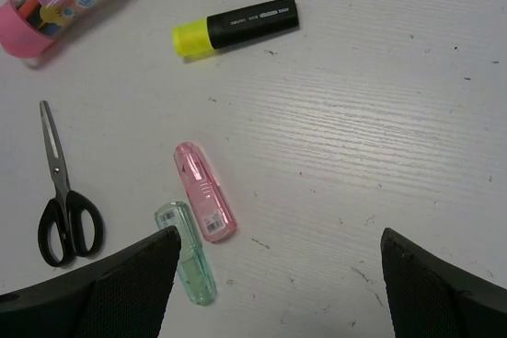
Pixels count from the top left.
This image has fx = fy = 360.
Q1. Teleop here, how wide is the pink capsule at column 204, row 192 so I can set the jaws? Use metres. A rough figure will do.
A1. 0.03 m

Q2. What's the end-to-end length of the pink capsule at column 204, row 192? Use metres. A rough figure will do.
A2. 0.09 m

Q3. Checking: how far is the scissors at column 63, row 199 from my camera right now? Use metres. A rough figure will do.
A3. 0.32 m

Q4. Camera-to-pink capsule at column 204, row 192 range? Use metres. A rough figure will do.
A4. 0.28 m

